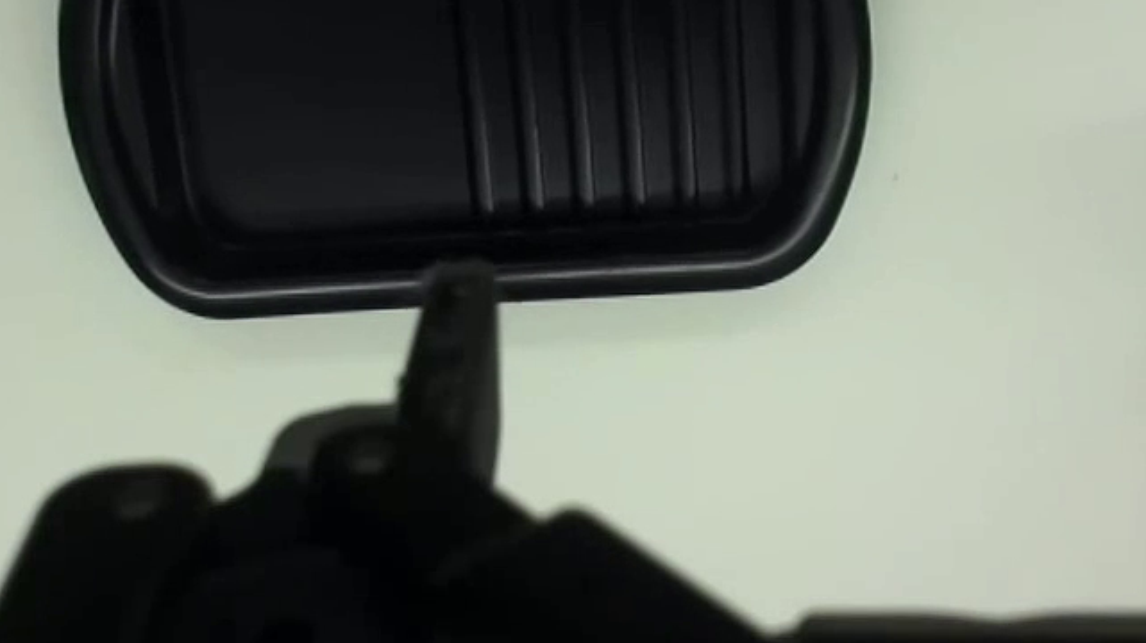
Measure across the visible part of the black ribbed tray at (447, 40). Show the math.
Actual span ≈ 25.7 cm
Edges: (65, 98), (867, 35)
Apparent span = √((867 - 65)² + (98 - 35)²) = 804 px
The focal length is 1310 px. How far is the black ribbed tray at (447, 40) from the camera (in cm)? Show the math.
Depth = focal length · actual span / apparent span = 1310 · 25.7 / 804 = 41.9 cm
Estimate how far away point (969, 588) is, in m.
0.471
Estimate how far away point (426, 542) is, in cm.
10.3
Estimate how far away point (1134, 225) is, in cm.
44.5
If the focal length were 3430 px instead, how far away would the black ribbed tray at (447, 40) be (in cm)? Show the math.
Depth = focal length · actual span / apparent span = 3430 · 25.7 / 804 = 109.6 cm
